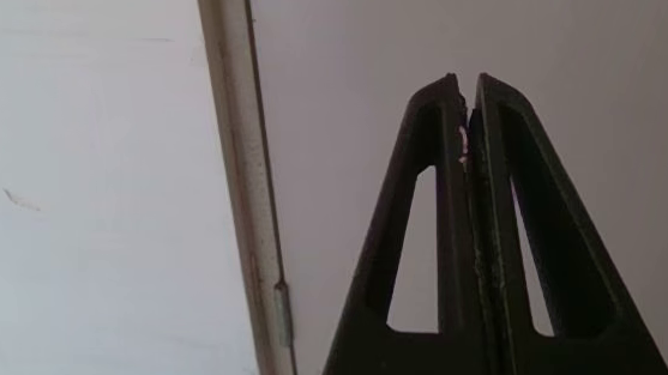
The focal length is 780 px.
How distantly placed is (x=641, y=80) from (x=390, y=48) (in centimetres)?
22.2

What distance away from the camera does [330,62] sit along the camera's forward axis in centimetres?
71.2

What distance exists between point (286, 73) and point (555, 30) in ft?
0.812

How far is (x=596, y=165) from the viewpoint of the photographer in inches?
28.84

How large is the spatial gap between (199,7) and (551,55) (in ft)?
0.999

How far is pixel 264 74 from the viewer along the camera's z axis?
28.92 inches

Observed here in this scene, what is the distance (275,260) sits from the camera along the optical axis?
89.9 cm

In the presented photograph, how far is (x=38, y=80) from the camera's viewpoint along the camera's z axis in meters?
0.748

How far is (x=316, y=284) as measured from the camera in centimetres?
91.3

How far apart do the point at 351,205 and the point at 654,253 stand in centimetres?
31.7

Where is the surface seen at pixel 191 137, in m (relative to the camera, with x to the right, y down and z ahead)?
(-0.135, -0.049, 0.762)

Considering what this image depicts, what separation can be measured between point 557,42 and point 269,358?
55.6 centimetres

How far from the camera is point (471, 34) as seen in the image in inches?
26.16

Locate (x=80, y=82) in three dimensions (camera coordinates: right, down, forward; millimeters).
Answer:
(-232, -98, 740)

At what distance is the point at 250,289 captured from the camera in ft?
2.959

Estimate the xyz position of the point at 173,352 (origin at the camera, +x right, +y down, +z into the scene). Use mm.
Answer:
(-195, 202, 998)

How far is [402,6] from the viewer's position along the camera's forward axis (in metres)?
0.660

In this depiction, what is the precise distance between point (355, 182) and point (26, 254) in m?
0.394
